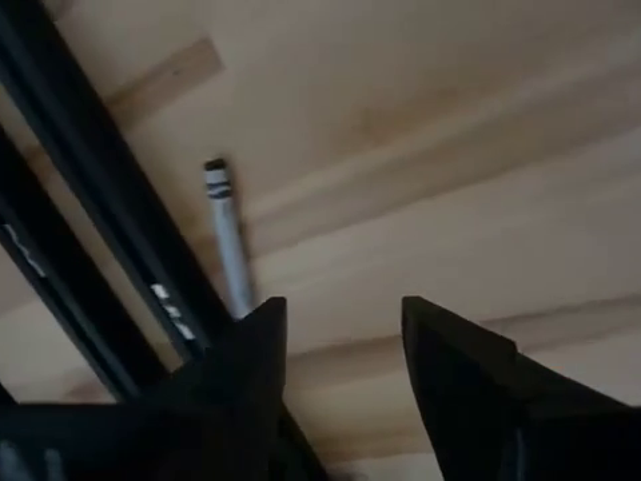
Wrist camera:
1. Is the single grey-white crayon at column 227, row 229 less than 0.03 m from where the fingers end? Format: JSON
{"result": false}
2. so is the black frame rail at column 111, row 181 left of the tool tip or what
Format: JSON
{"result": true}
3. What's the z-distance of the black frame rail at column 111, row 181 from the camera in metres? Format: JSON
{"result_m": 0.164}
